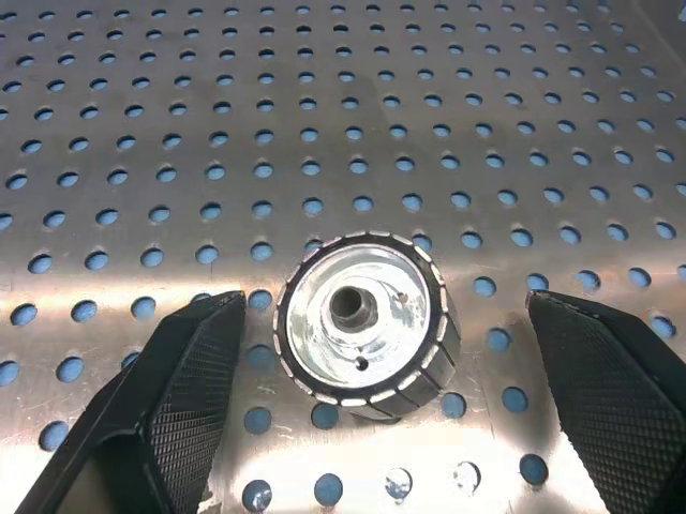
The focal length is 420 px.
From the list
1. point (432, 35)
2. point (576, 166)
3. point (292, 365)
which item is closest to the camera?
point (292, 365)

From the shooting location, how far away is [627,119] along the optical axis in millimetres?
166

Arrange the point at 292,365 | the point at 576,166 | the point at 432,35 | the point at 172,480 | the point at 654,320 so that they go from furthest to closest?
the point at 432,35 → the point at 576,166 → the point at 654,320 → the point at 292,365 → the point at 172,480

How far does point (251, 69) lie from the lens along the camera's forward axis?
176mm

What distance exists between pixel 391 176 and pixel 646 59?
13.9 cm

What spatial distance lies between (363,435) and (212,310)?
0.048 meters

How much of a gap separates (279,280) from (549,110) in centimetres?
12.8

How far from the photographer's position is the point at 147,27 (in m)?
0.192

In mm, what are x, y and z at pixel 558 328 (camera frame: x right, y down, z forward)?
(47, 15, 90)

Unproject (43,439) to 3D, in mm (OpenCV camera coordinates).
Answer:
(-69, 44, 100)

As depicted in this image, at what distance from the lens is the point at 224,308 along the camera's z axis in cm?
9.1

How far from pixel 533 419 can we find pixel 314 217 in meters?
0.082

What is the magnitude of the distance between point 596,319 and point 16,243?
15.4cm

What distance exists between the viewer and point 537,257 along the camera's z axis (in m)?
0.129

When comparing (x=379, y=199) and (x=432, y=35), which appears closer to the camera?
(x=379, y=199)

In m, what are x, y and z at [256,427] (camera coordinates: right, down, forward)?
(-0.019, 0.042, 0.102)

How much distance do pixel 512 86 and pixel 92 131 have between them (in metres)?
0.165

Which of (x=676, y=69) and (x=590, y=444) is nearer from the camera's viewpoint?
(x=590, y=444)

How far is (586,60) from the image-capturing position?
18.4 centimetres

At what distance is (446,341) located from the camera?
0.305ft

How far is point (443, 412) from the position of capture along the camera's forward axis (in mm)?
105

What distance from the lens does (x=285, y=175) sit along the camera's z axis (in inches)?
5.69

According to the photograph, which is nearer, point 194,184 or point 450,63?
point 194,184
